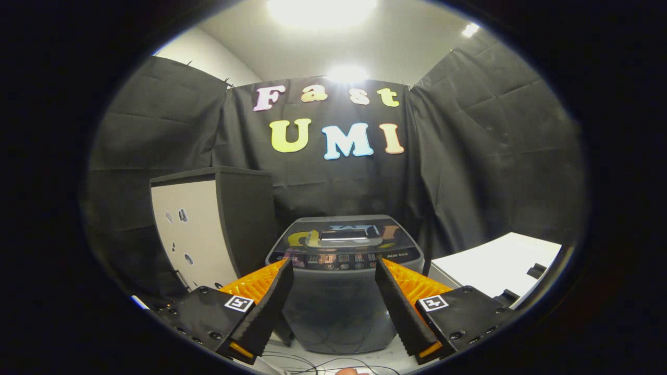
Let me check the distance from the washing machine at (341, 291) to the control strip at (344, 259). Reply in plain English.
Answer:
Measured in 3D, the distance from the washing machine at (341, 291) to the control strip at (344, 259) is 3.7 inches.
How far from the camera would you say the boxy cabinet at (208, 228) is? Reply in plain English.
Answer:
The distance from the camera to the boxy cabinet at (208, 228) is 12.4 inches.
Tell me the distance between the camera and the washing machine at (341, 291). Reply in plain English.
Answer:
In camera coordinates, the washing machine at (341, 291) has a depth of 11.9 inches.
